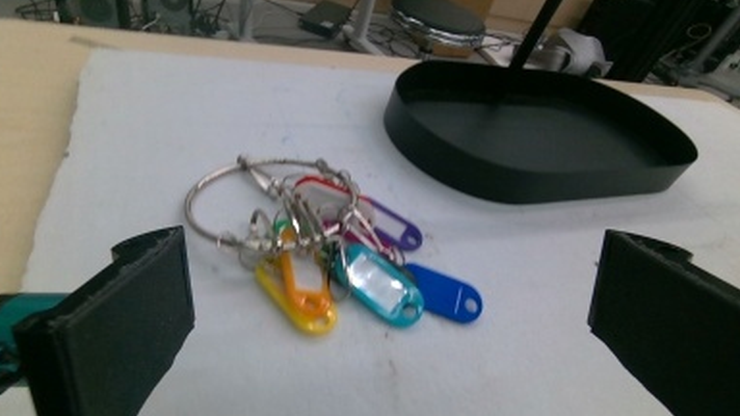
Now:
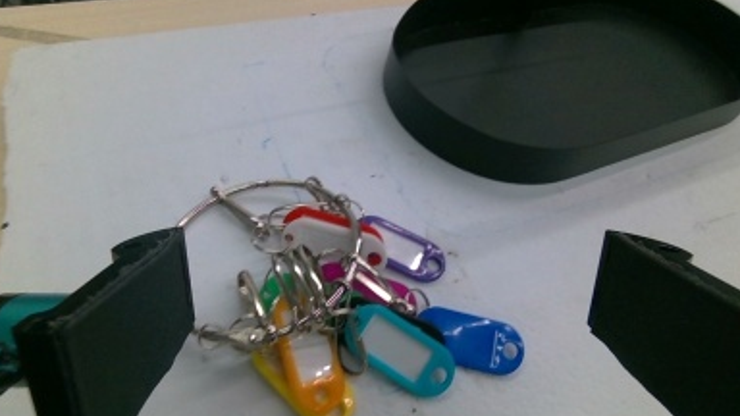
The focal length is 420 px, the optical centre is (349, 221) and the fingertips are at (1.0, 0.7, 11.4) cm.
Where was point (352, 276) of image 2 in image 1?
[347, 221]
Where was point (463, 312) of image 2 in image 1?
[435, 272]
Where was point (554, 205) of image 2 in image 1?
[515, 219]
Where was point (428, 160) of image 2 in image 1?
[415, 173]
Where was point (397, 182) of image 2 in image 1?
[388, 182]
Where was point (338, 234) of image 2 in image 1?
[338, 197]
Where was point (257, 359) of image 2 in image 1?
[260, 274]
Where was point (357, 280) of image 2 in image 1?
[349, 231]
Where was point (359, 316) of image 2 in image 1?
[349, 253]
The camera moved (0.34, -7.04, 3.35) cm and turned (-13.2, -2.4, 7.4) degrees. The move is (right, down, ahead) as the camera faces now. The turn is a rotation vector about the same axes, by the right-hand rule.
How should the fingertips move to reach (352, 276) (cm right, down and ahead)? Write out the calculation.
In image 1: (347, 221)
Lens distortion: small
Corrected for the turn = (347, 221) rotated by (13.2, 2.4, -7.4) degrees = (358, 122)
Disparity in y = 122 - 276 = -154 px
Pixels from centre = 122 - 221 = -99 px
Depth = (focal length * move down - pixels from centre * move ahead) / disparity = (420 * (-7.04) - (-99) * 3.35) / (-154) = (-2956.8 - (-331.65)) / (-154) = -2625.15 / (-154) = 17.0 cm
Right of the camera = (x - centre x) * depth / focal length = (352 - 349) * 17.0 / 420 = 0.1 cm
Down from the camera = (y - centre y) * depth / focal length = (276 - 221) * 17.0 / 420 = 2.2 cm
From the fingertips = (right, down, depth) - fingertips = (0.1, 2.2, 17.0) - (1.0, 0.7, 11.4) = (-0.9, 1.5, 5.6) cm
If I closed now, would that point be between the fingertips? no
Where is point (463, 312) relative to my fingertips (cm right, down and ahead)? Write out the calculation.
In image 1: (435, 272)
Lens distortion: small
Corrected for the turn = (435, 272) rotated by (13.2, 2.4, -7.4) degrees = (453, 162)
Disparity in y = 162 - 312 = -150 px
Pixels from centre = 162 - 221 = -59 px
Depth = (focal length * move down - pixels from centre * move ahead) / disparity = (420 * (-7.04) - (-59) * 3.35) / (-150) = (-2956.8 - (-197.65)) / (-150) = -2759.15 / (-150) = 18.4 cm
Right of the camera = (x - centre x) * depth / focal length = (463 - 349) * 18.4 / 420 = 5.0 cm
Down from the camera = (y - centre y) * depth / focal length = (312 - 221) * 18.4 / 420 = 4.0 cm
From the fingertips = (right, down, depth) - fingertips = (5.0, 4.0, 18.4) - (1.0, 0.7, 11.4) = (4.0, 3.3, 7.0) cm
If I closed now, would that point be between the fingertips? no
